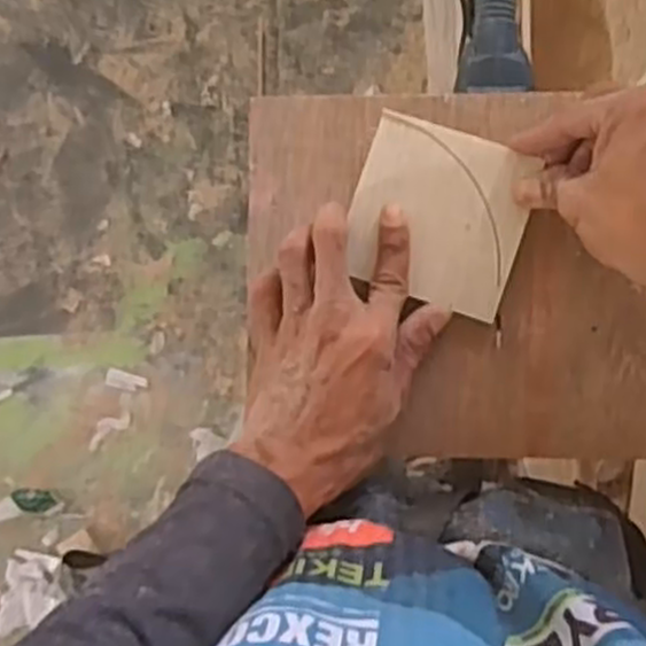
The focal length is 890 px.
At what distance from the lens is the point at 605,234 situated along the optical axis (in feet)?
1.392

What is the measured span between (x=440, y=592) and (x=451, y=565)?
0.021m

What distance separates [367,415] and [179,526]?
104 millimetres

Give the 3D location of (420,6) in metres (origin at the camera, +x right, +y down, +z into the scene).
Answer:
(0.143, -0.466, 1.252)

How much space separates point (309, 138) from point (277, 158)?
0.024m

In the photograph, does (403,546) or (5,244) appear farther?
(5,244)

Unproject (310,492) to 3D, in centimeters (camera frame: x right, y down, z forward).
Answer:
(-0.4, 8.4, 46.3)

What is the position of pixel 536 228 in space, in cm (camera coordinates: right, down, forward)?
(12.4, -5.5, 50.0)

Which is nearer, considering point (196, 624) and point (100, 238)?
point (196, 624)

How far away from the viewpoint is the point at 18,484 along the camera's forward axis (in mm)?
1409

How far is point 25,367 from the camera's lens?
1.389 meters

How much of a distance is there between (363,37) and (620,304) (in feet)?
2.912

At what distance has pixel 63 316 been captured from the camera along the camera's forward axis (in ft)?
4.529

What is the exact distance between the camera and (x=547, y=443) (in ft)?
1.678

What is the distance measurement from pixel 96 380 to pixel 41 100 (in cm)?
42.1

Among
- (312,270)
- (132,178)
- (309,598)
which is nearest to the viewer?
(309,598)

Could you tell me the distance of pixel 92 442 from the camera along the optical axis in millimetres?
1380

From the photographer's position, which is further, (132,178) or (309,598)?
(132,178)

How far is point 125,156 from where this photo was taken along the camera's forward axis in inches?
52.88

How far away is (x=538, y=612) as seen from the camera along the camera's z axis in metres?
0.402

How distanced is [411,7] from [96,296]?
63.1 cm

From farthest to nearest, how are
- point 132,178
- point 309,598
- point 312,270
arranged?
point 132,178 > point 312,270 > point 309,598

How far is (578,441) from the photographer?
1.669ft
